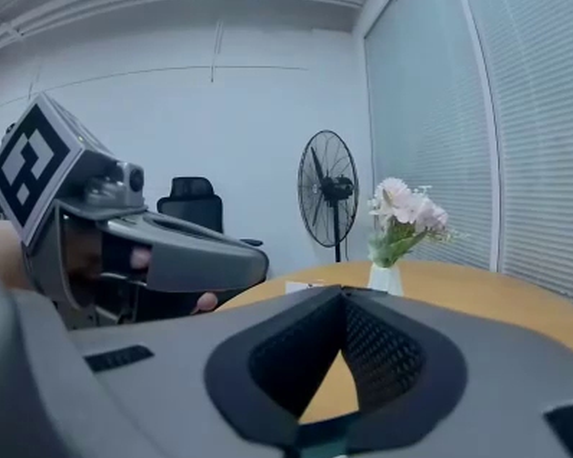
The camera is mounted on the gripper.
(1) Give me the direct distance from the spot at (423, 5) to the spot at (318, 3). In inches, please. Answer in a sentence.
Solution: In the real scene, the spot at (423, 5) and the spot at (318, 3) are separated by 62.3 inches, point to point.
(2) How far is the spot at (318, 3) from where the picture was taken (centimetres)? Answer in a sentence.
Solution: Along the camera's viewing axis, the spot at (318, 3) is 154.8 centimetres out.
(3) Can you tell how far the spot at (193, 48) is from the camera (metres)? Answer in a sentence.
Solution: The depth of the spot at (193, 48) is 1.697 metres.
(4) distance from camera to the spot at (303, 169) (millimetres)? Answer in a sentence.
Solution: From where the picture was taken, the spot at (303, 169) is about 1737 millimetres away.
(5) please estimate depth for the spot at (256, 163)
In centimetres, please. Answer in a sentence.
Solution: The spot at (256, 163) is at a depth of 190.1 centimetres.
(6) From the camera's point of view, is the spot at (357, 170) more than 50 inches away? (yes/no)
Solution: yes
